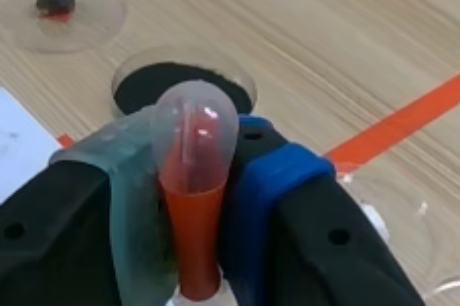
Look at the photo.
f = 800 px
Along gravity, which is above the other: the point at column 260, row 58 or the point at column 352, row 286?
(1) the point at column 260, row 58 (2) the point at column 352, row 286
2
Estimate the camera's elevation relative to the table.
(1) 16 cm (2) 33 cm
2
